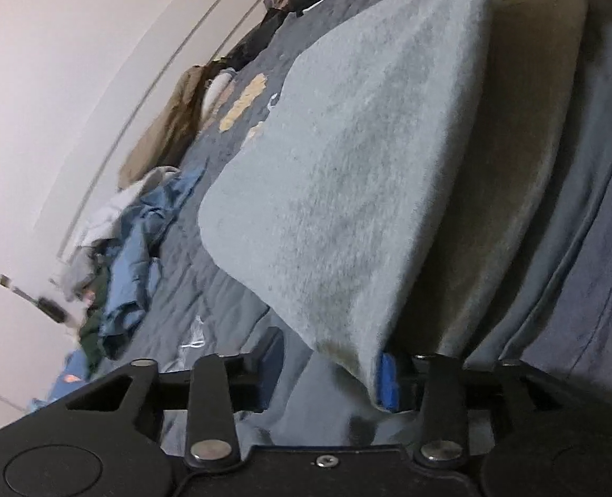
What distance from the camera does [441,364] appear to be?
9.7cm

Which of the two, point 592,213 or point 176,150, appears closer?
point 592,213

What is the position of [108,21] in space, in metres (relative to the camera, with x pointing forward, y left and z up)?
(1.519, 0.989, 1.101)

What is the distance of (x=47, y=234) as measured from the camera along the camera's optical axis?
1.71 metres

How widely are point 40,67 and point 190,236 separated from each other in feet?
5.51

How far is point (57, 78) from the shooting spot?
1516 mm

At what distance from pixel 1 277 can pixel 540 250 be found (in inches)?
93.31

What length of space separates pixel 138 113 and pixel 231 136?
1158 mm

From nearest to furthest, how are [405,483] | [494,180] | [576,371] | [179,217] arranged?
[405,483] < [576,371] < [494,180] < [179,217]

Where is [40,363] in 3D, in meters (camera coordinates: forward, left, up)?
(1.876, 1.580, -0.682)

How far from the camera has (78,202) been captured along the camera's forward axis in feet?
5.60

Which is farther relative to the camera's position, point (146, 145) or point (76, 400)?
point (146, 145)

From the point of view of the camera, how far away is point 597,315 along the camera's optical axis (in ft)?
0.34

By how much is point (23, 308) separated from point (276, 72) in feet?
6.42

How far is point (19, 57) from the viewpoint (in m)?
1.41

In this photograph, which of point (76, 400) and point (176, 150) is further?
point (176, 150)

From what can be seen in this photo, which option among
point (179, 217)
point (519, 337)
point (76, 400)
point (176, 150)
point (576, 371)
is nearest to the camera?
point (76, 400)

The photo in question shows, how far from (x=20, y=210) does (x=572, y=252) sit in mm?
2190

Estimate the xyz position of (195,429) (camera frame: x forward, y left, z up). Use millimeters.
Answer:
(68, 21, -34)

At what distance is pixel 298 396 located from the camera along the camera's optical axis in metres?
0.20

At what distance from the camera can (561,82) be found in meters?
0.14

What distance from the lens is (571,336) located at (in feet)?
0.35

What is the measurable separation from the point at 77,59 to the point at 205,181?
1438 mm
